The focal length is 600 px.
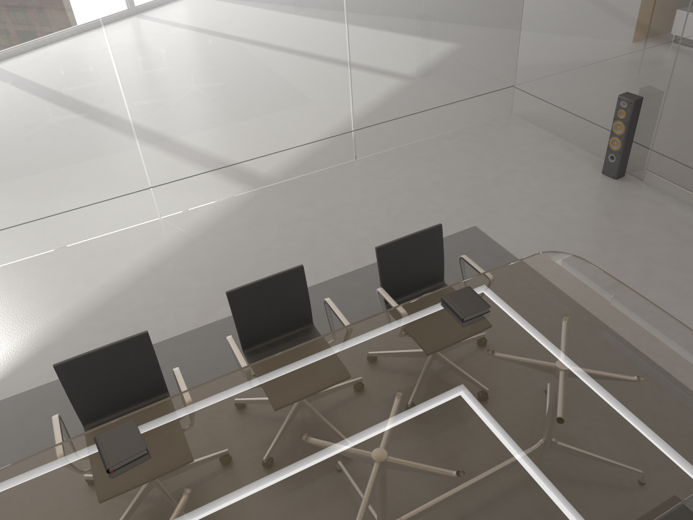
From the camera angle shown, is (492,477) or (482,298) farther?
(482,298)

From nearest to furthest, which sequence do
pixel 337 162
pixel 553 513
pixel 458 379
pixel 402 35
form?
pixel 553 513 → pixel 458 379 → pixel 402 35 → pixel 337 162

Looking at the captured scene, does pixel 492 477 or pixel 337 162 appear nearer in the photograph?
pixel 492 477

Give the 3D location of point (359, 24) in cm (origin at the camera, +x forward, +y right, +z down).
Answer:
(502, 11, -197)

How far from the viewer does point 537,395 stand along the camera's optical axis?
2.43 metres

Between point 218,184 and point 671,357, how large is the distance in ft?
12.4

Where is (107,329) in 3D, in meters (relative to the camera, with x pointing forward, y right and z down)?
(4.02, -1.60, 0.46)

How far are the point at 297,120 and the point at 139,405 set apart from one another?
305 centimetres

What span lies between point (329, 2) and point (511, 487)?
3987mm

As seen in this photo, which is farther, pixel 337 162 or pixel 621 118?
pixel 337 162

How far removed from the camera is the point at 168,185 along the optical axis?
4984 millimetres

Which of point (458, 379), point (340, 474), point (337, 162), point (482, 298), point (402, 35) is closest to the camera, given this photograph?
point (340, 474)

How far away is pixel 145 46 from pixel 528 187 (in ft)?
10.6

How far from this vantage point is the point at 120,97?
445 cm

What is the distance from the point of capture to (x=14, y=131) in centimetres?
424

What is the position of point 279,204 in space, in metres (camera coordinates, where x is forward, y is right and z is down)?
(5.15, -0.58, -0.47)

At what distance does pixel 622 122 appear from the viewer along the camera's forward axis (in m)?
4.85

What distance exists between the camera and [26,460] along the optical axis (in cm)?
234

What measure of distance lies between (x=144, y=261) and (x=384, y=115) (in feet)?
8.32

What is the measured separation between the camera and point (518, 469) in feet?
7.13

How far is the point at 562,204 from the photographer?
16.0 feet

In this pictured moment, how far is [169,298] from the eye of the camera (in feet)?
13.9

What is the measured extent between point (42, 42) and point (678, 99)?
15.0ft
